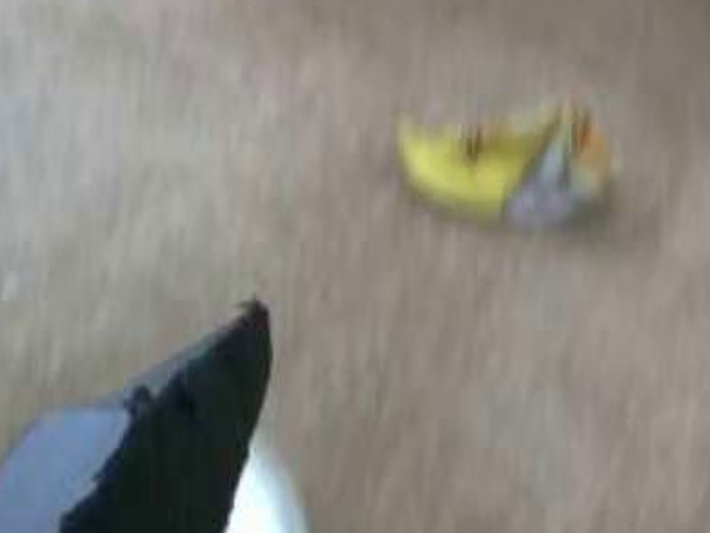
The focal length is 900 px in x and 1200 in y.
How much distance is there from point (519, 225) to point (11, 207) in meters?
0.250

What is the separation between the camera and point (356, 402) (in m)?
0.399

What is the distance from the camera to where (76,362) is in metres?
0.421

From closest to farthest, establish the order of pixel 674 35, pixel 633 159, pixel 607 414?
pixel 607 414
pixel 633 159
pixel 674 35

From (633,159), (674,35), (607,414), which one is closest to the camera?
(607,414)

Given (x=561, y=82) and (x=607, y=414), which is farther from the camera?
(x=561, y=82)

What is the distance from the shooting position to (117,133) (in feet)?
1.767

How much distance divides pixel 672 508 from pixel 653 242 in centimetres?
14.8

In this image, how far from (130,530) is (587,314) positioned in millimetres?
369

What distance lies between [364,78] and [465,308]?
18.4 centimetres

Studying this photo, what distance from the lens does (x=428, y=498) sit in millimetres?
365

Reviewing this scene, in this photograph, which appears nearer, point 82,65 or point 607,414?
point 607,414

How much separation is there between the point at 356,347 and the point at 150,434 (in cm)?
32.2

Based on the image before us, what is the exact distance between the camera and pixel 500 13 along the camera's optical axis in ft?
2.123

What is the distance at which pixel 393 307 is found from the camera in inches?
17.45

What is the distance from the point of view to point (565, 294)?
1.475 feet

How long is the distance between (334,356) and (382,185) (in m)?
0.114

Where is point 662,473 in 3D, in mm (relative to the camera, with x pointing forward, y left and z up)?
(372, -132, -67)

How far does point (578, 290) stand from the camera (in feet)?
1.475

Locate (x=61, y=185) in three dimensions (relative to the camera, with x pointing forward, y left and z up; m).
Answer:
(0.506, 0.143, 0.030)

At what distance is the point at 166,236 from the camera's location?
0.478 metres

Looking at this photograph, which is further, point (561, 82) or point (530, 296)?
point (561, 82)

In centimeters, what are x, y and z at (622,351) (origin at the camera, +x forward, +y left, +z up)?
(42.1, -12.8, -3.0)
